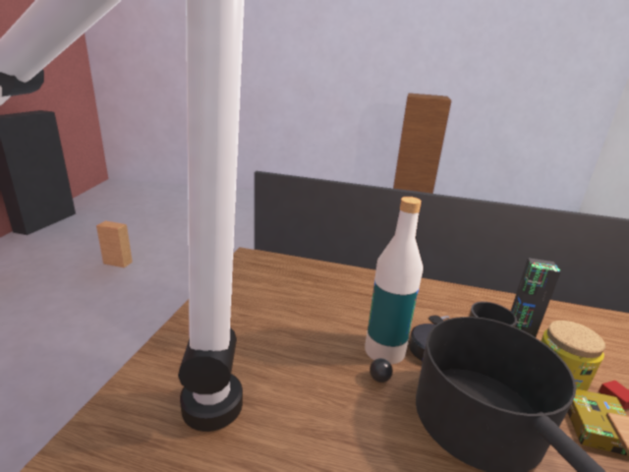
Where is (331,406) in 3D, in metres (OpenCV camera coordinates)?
(0.027, 0.268, 0.608)

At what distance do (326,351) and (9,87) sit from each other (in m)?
0.647

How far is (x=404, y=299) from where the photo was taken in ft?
2.109

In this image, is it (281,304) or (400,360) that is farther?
(281,304)

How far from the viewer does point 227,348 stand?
1.764ft

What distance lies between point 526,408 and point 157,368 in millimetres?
611

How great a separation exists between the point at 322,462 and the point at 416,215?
37.9cm

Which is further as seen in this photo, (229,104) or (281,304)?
(281,304)

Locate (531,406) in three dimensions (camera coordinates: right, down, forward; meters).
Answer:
(0.351, 0.276, 0.626)

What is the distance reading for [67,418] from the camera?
1504 mm

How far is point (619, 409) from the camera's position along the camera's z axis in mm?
602

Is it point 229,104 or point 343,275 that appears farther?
point 343,275

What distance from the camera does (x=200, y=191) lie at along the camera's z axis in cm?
42.3

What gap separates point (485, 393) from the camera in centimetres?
64.6

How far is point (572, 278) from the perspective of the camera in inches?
41.01

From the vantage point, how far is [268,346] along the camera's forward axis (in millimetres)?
723

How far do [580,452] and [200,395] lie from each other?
1.538 feet
